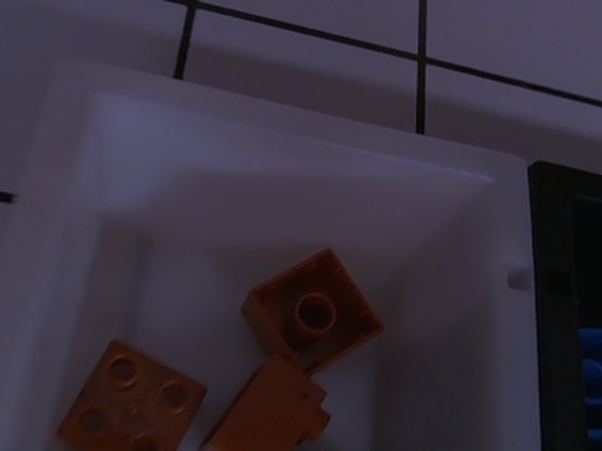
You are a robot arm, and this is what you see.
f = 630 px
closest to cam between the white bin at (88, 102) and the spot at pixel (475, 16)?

The white bin at (88, 102)

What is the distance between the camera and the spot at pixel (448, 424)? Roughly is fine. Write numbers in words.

Sixteen centimetres

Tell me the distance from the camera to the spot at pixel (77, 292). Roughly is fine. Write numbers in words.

Eighteen centimetres

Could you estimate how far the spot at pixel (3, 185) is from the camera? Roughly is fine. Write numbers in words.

Twenty-one centimetres

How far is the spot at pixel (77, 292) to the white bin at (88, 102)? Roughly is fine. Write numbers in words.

Six centimetres

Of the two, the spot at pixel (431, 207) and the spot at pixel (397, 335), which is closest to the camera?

The spot at pixel (431, 207)

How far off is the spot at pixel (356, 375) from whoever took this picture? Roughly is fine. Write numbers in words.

Twenty-one centimetres

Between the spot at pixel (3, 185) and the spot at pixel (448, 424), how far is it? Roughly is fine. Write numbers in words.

Sixteen centimetres

